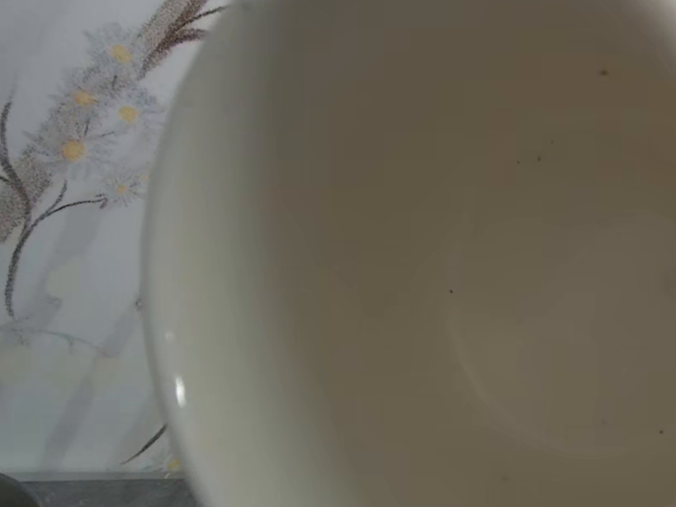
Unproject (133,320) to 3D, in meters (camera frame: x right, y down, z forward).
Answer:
(-0.230, 0.083, 0.796)

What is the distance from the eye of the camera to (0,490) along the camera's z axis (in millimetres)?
492

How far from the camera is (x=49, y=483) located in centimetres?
73.3

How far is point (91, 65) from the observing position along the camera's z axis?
25.86 inches

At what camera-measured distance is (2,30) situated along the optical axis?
608 mm

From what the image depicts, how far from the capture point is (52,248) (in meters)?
0.702

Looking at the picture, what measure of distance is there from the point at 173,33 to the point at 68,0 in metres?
0.090

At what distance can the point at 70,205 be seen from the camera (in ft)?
2.287

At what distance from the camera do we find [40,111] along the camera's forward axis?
25.52 inches

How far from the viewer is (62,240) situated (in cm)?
70.5

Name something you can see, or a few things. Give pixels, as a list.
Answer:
- white glazed ceramic mug [477,290]

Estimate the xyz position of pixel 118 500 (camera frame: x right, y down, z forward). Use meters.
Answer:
(-0.245, 0.279, 0.755)
